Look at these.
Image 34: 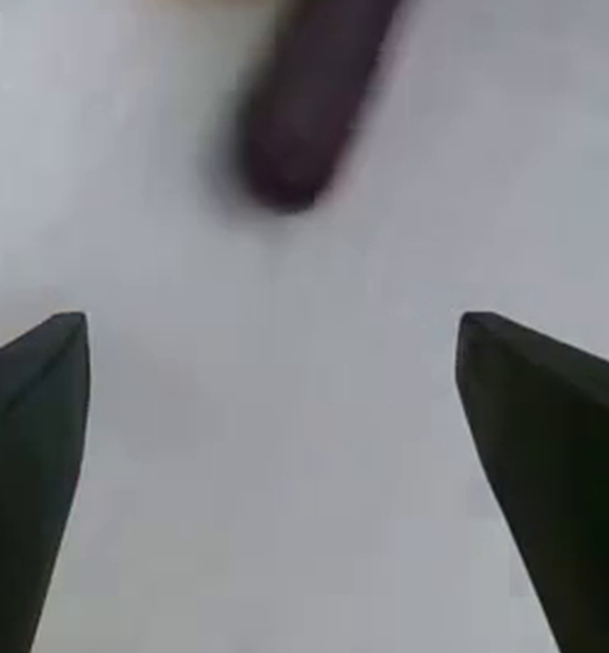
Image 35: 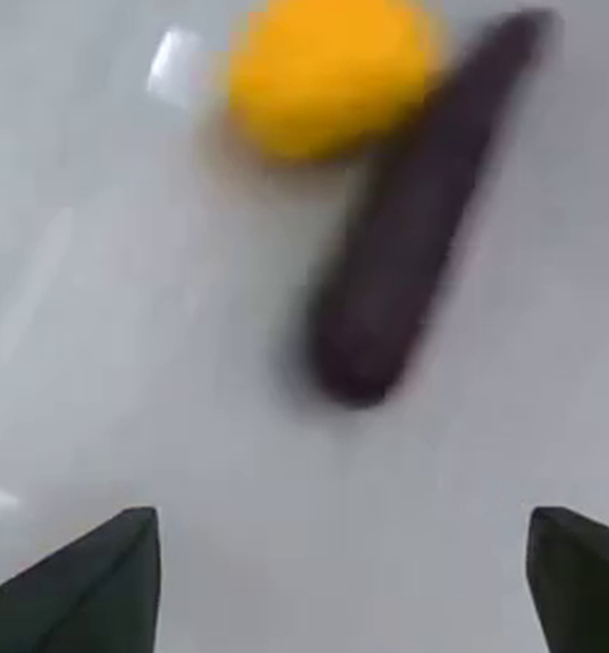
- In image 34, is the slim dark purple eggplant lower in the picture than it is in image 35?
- No.
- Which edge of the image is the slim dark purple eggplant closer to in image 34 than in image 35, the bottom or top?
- Top.
